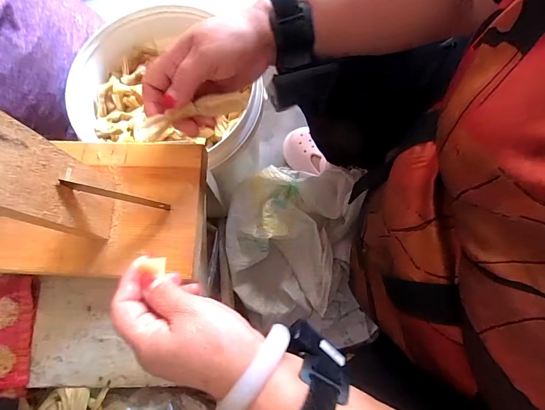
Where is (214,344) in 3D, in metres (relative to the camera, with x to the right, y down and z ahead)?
(-0.038, 0.090, 0.222)

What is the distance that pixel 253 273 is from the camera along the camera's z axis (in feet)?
2.085

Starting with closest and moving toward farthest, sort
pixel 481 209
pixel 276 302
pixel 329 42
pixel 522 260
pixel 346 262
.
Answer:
pixel 522 260, pixel 481 209, pixel 329 42, pixel 346 262, pixel 276 302

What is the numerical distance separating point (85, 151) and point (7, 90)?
0.354 metres

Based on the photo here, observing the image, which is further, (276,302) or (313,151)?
(313,151)

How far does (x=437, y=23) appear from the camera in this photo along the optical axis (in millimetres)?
336

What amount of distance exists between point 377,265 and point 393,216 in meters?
0.062

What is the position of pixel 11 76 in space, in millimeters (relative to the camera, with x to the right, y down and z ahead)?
(-437, -214, 577)

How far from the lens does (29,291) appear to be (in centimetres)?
34.7

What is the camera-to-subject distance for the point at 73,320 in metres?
0.346

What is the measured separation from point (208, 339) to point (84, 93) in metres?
0.535

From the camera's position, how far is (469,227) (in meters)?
0.225

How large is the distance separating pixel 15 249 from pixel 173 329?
0.728ft

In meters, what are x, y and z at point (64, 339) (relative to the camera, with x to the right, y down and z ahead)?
(-0.206, 0.133, 0.342)

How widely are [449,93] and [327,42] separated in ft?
0.437

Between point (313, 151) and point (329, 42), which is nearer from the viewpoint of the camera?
point (329, 42)

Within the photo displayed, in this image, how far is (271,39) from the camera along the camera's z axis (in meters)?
0.305

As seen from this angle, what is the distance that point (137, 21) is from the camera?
579 mm

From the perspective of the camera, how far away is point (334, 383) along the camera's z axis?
23.5 centimetres

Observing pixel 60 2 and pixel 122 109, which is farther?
pixel 60 2

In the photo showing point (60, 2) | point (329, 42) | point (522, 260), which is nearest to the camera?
point (522, 260)

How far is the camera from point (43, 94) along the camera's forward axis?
0.629 m

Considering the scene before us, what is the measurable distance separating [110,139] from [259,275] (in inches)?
13.80
